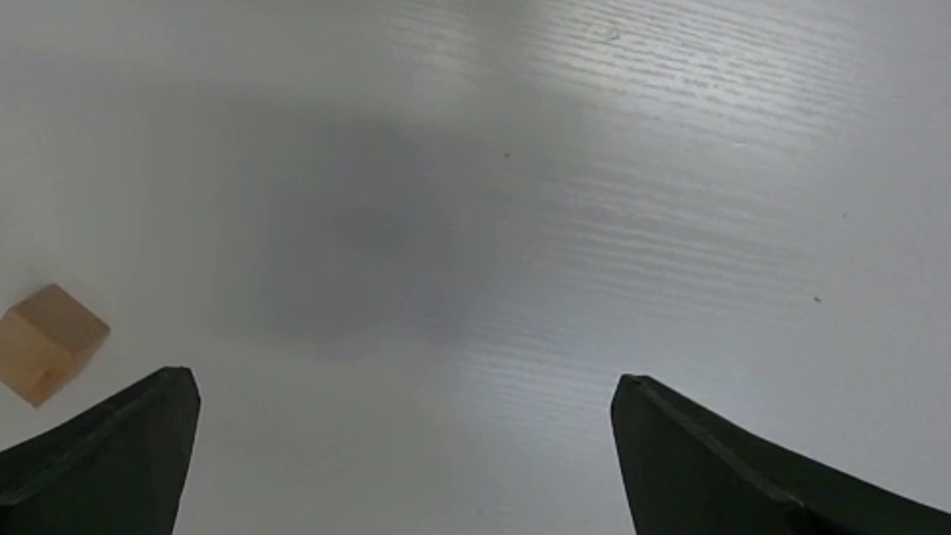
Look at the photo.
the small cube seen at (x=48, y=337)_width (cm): 3.3
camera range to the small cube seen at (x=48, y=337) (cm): 28.5
